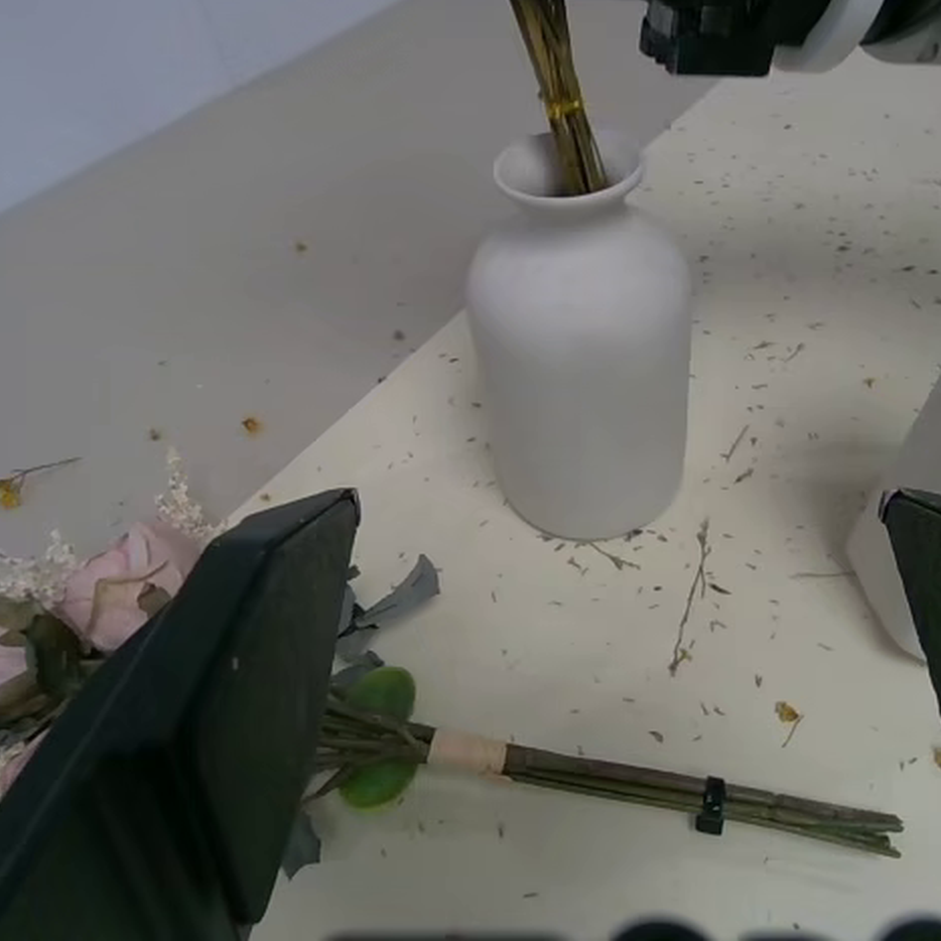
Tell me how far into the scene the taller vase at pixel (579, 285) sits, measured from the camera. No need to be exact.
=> 23 centimetres
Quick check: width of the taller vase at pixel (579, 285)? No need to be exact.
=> 7 centimetres
